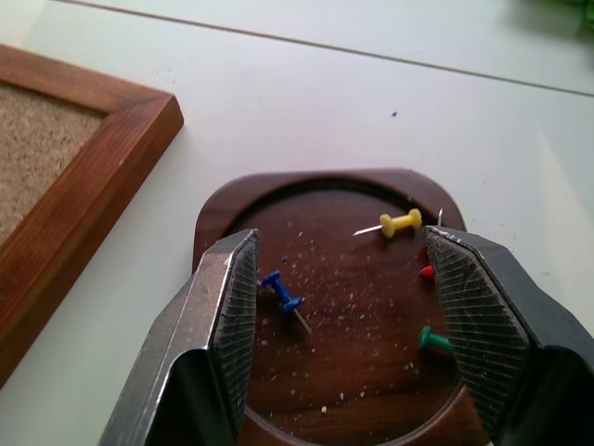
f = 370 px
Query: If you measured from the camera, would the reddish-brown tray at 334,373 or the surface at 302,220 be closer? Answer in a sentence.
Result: Measured from the camera, the closer of the reddish-brown tray at 334,373 and the surface at 302,220 is the reddish-brown tray at 334,373.
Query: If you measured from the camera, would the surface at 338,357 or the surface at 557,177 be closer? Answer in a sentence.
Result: Measured from the camera, the closer of the surface at 338,357 and the surface at 557,177 is the surface at 338,357.
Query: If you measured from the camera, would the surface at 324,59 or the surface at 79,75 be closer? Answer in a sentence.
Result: Measured from the camera, the closer of the surface at 324,59 and the surface at 79,75 is the surface at 79,75.
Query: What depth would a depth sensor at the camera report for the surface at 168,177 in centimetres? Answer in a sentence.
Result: Relative to the camera, the surface at 168,177 sits at a depth of 14.7cm.
